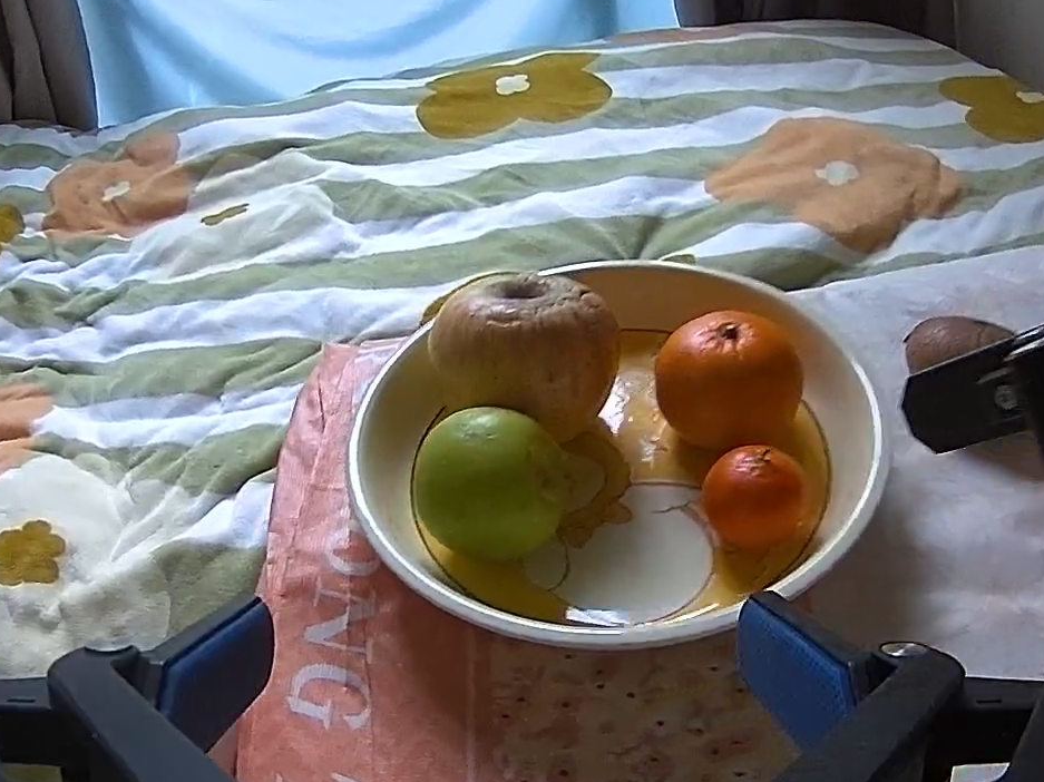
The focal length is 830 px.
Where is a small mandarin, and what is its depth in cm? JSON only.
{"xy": [757, 497], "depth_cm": 26.3}
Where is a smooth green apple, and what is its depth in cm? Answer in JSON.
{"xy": [486, 482], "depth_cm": 26.5}
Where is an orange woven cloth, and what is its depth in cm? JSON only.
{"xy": [411, 734], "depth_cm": 25.0}
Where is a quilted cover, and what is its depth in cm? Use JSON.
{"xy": [253, 269], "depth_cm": 87.1}
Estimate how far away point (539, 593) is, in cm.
27.9
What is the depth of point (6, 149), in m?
1.177
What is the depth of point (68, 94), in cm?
134.2
